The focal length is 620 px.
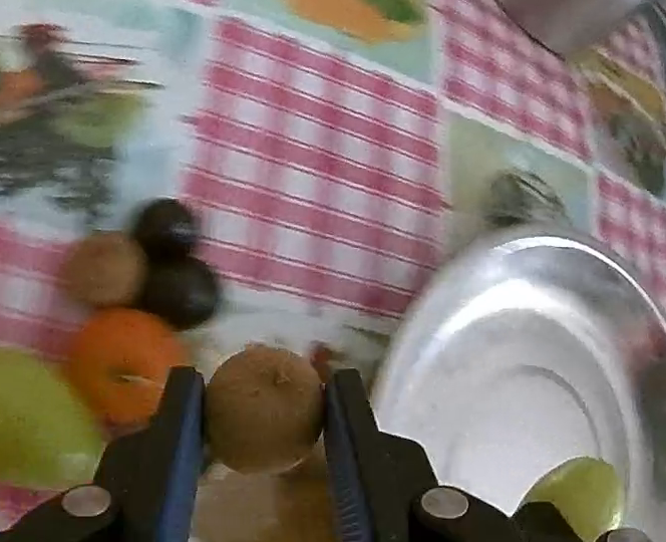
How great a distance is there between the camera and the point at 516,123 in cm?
33.0

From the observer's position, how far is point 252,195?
0.240 m

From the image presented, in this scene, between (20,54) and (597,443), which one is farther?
(597,443)

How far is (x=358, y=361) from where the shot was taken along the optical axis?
0.244 metres

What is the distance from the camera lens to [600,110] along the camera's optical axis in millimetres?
385

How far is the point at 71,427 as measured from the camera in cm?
15.8

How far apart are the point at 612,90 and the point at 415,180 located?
225mm

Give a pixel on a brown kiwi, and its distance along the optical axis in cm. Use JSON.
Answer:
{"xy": [264, 411], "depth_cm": 11.2}

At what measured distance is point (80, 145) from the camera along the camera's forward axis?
210 mm

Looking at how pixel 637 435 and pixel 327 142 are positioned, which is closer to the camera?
pixel 327 142

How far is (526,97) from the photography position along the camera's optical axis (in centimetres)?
34.2

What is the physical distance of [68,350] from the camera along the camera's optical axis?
17.5 centimetres

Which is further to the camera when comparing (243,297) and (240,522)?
(243,297)

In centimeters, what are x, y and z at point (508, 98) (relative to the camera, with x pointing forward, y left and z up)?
(33.3, -10.2, 9.6)

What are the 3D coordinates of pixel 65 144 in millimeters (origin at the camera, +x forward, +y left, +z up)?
(207, 98, 46)

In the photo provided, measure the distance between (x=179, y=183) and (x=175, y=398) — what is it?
138mm

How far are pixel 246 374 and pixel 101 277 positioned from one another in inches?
3.55

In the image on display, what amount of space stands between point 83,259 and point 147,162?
5.5cm
